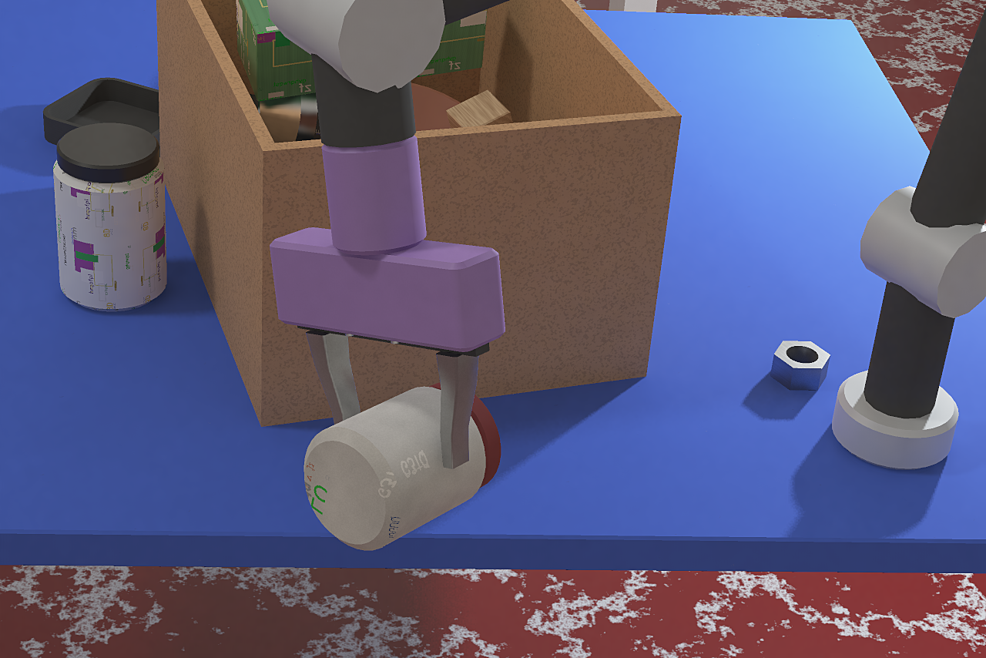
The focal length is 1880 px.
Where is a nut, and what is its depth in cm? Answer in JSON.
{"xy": [799, 365], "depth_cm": 142.6}
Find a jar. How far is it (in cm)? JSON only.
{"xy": [110, 216], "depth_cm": 141.0}
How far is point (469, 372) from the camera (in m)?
1.024
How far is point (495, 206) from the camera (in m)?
1.310
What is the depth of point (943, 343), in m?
1.322
